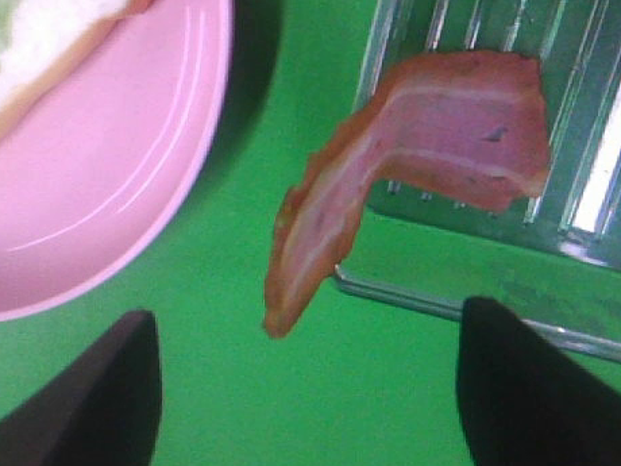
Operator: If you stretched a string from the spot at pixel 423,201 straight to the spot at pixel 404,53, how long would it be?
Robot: The distance from the spot at pixel 423,201 to the spot at pixel 404,53 is 49 millimeters.
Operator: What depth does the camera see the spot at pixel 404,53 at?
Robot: Looking through the camera, the spot at pixel 404,53 is about 207 millimeters away.
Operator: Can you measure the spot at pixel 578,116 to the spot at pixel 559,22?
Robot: As the crow flies, the spot at pixel 578,116 to the spot at pixel 559,22 is 29 millimeters.
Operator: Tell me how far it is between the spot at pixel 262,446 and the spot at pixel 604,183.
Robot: The distance from the spot at pixel 262,446 to the spot at pixel 604,183 is 156 millimeters.
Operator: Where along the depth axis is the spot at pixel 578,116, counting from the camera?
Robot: In camera coordinates, the spot at pixel 578,116 has a depth of 208 millimeters.
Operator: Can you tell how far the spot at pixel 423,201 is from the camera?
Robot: Relative to the camera, the spot at pixel 423,201 sits at a depth of 223 millimeters.
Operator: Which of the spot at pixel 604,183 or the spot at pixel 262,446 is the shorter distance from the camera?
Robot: Of the two, the spot at pixel 604,183 and the spot at pixel 262,446, the one nearest the camera is the spot at pixel 604,183.
